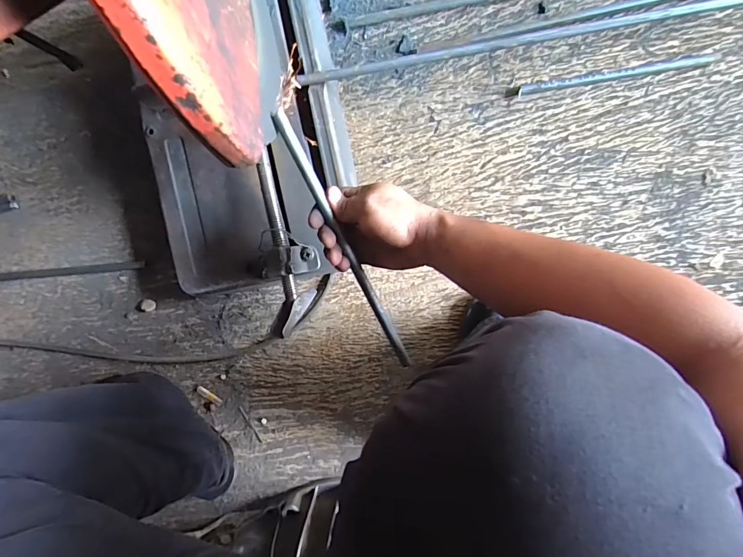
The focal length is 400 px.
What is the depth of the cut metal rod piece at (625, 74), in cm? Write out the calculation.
Endpoints: (507, 93), (717, 57)
Real span ≈ 28.5 cm
Span in the image = √((717 - 507)² + (93 - 57)²) = 213 px
Depth = focal length · real span / span in the image = 400 · 28.5 / 213 = 53.5 cm
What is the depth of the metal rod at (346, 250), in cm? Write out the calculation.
Endpoints: (275, 111), (406, 365)
Real span ≈ 29.4 cm
Span in the image = √((406 - 275)² + (365 - 111)²) = 286 px
Depth = focal length · real span / span in the image = 400 · 29.4 / 286 = 41.1 cm
